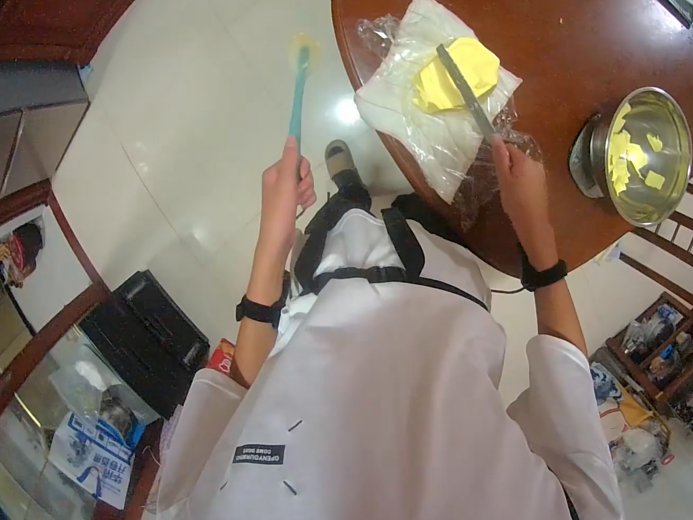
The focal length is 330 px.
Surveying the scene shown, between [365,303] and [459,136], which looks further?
[459,136]

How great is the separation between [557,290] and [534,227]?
0.093m

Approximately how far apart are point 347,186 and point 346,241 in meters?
0.786

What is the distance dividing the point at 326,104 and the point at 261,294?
0.991 metres

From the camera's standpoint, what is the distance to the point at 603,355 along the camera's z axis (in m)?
1.437

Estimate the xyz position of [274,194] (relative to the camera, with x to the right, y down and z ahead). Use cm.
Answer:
(-8.9, -7.7, 38.2)

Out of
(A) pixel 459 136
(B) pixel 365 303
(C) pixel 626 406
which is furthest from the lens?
(C) pixel 626 406

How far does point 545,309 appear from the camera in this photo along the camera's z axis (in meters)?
0.380

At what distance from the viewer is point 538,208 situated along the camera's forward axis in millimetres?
381

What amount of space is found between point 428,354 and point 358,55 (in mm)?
470

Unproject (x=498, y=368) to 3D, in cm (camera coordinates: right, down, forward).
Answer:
(18.1, 13.8, 35.4)

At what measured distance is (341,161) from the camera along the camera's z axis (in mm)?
1186

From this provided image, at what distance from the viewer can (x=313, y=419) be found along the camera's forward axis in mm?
203

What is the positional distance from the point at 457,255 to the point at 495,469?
1.184 feet

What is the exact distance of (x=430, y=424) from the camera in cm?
19.5

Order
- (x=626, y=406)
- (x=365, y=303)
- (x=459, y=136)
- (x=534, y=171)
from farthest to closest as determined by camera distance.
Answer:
1. (x=626, y=406)
2. (x=459, y=136)
3. (x=534, y=171)
4. (x=365, y=303)

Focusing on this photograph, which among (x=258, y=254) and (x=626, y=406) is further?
(x=626, y=406)

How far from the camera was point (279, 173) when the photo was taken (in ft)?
1.267

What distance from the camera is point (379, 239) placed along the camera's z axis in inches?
17.58

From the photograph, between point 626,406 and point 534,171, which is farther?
point 626,406

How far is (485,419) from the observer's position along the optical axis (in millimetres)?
208

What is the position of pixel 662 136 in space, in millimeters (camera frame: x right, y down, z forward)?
(603, -240, 369)

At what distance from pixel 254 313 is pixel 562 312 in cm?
39.9
